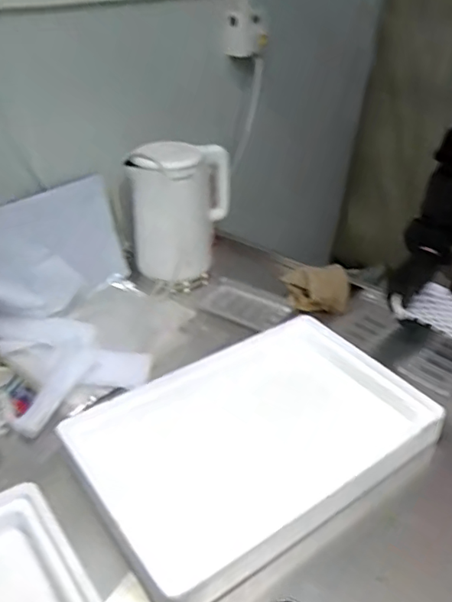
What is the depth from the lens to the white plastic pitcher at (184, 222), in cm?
108.2
